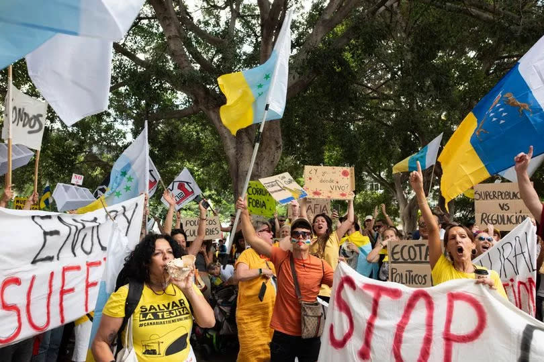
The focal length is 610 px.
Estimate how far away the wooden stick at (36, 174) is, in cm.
524.0
